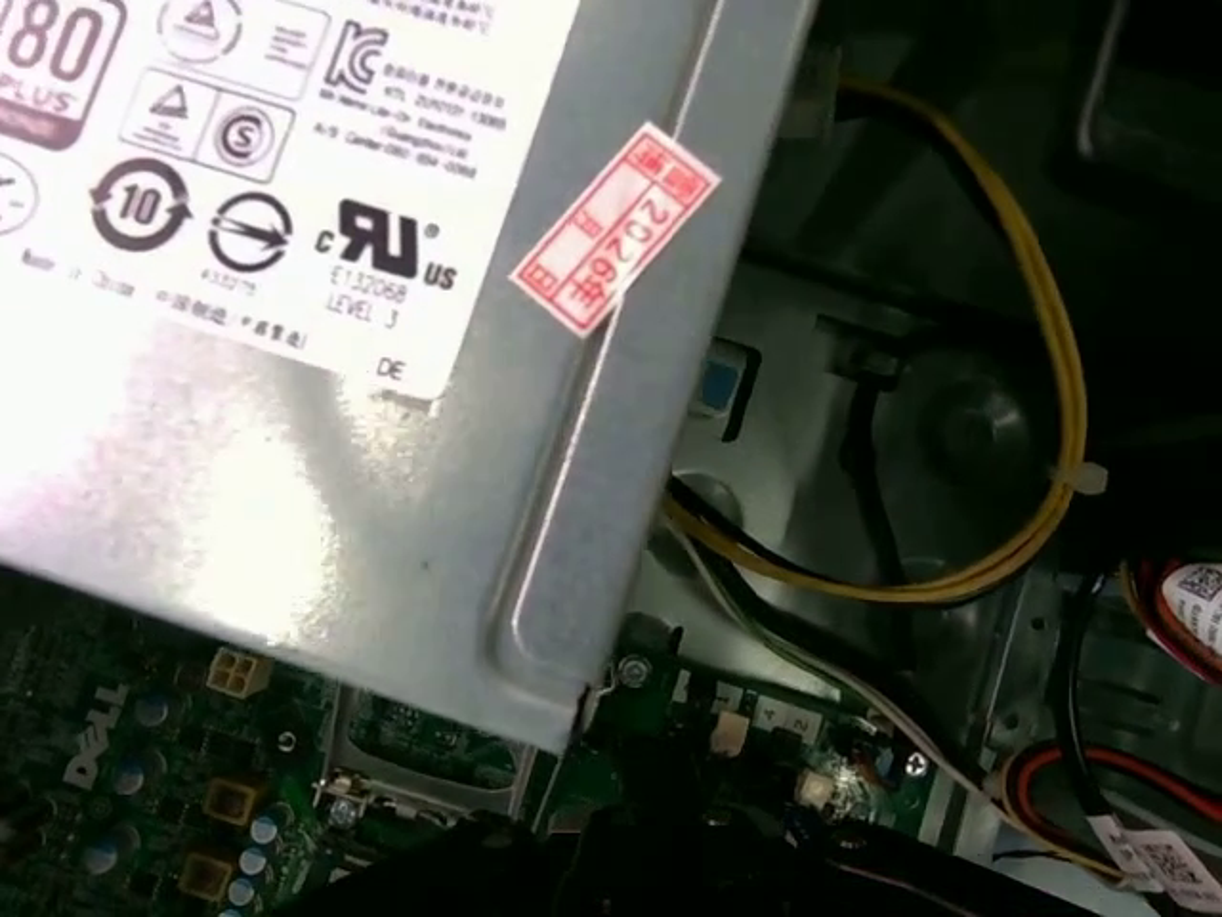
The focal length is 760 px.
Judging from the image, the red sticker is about 15 mm long.
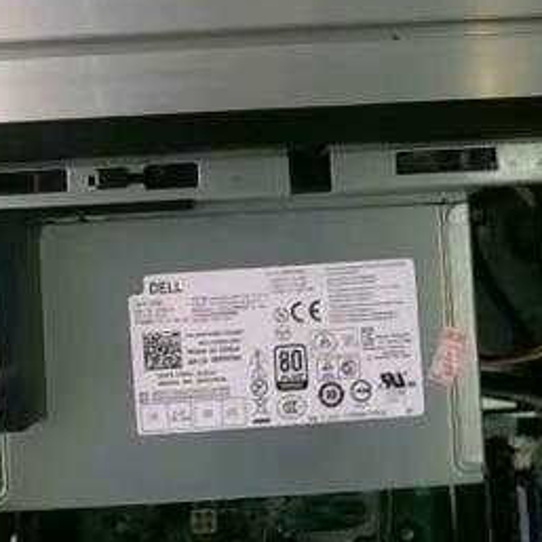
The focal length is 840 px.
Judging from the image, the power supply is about 108 mm long.
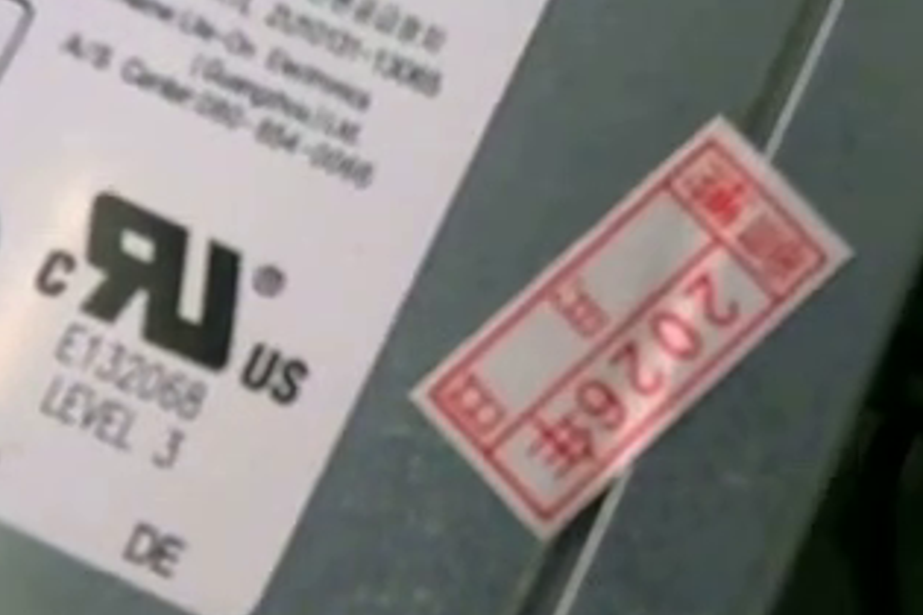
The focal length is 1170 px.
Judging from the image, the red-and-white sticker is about 15 mm long.
